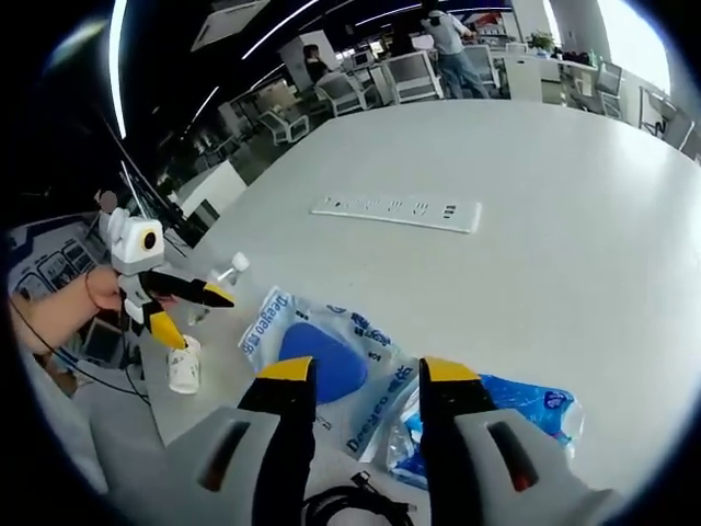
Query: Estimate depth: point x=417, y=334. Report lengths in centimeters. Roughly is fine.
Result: approx. 21 centimeters
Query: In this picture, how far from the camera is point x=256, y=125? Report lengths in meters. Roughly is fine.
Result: approx. 4.28 meters
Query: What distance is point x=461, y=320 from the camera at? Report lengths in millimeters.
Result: approx. 201 millimeters
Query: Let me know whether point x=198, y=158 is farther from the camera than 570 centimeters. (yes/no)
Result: no
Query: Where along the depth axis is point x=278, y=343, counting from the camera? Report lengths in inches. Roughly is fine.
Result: approx. 10 inches
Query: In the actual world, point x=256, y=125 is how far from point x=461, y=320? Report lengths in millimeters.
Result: approx. 5673 millimeters
